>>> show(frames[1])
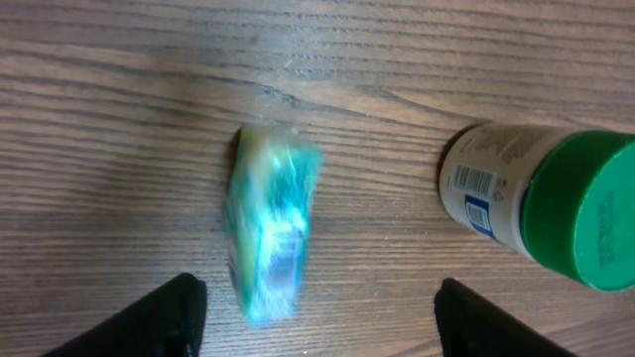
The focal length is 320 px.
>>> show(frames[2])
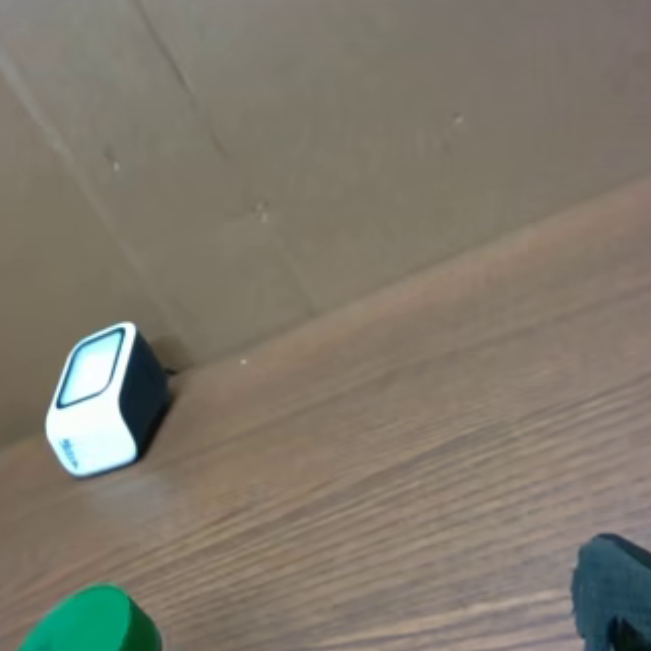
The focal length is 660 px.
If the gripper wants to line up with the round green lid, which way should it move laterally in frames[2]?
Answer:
Left
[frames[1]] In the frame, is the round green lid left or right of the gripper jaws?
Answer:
Right
